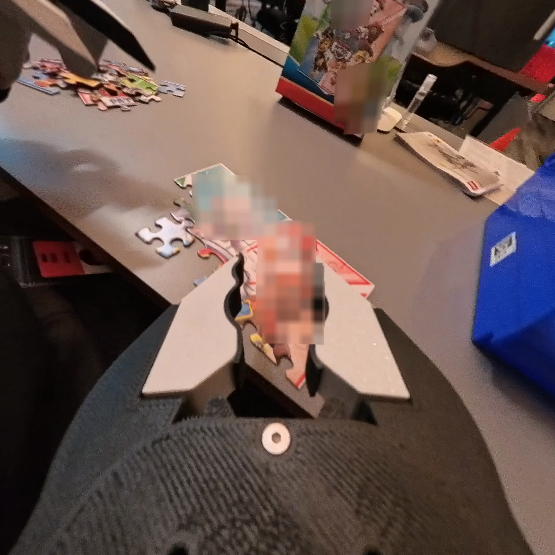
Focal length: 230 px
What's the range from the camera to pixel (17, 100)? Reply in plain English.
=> Pixel (17, 100) sits about 262 mm away.
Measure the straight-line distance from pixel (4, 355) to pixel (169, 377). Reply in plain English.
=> It's about 156 mm.
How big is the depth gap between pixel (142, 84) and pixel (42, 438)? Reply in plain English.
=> The gap is 198 mm.
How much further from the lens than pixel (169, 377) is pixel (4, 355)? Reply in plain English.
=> By about 76 mm.
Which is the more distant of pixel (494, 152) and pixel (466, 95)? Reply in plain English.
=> It's pixel (466, 95).
